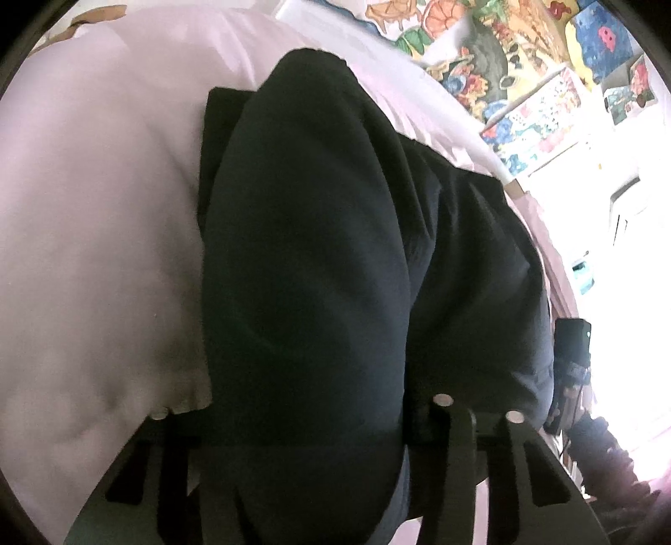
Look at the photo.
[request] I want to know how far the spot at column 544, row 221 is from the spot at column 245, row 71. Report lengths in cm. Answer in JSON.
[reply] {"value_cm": 84.1}
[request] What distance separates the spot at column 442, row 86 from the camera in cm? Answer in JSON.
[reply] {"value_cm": 39.2}
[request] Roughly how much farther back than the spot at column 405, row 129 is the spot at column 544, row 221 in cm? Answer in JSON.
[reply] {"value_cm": 25.6}
